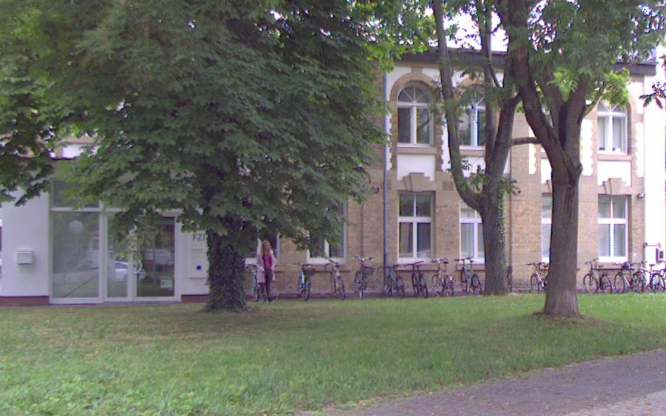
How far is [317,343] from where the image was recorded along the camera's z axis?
1034 cm

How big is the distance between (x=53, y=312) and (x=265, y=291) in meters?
5.38

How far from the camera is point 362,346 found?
9.95 metres

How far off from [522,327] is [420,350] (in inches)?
98.6

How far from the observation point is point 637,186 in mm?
26373

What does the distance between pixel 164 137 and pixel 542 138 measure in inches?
213

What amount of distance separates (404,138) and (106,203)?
18.7 meters

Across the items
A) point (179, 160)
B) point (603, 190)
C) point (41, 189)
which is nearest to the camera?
point (179, 160)

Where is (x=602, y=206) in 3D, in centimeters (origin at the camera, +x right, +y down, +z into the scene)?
(950, -5, 2693)

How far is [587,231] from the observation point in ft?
85.2

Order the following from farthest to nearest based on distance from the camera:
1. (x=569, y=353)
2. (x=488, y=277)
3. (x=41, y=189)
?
(x=488, y=277) > (x=41, y=189) > (x=569, y=353)

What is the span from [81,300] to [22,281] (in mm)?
1496

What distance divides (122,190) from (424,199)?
1721cm

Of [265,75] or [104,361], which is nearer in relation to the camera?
[104,361]

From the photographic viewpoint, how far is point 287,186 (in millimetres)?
13028

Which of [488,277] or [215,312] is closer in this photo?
[215,312]

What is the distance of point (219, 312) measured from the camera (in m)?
16.4

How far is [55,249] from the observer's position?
921 inches

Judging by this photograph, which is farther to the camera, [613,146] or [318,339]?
[613,146]

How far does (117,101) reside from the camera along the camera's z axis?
1098 cm

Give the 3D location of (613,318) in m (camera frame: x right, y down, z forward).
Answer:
(4.57, 1.73, 12.39)

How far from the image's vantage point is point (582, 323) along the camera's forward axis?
38.0ft

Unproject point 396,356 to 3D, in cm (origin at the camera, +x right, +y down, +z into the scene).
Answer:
(75, 167, 912)
